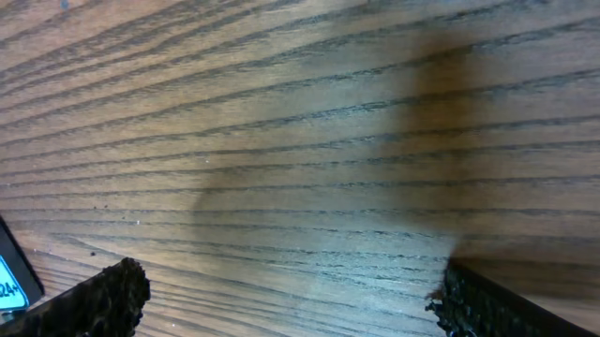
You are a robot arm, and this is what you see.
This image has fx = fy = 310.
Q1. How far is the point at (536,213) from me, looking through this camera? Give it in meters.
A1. 0.083

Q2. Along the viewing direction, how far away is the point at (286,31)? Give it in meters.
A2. 0.089

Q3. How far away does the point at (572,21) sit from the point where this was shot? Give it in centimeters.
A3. 6.9

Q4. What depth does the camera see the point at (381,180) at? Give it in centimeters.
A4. 9.4

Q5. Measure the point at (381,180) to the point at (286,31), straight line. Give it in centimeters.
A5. 5.3

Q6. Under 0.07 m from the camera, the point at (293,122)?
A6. nope

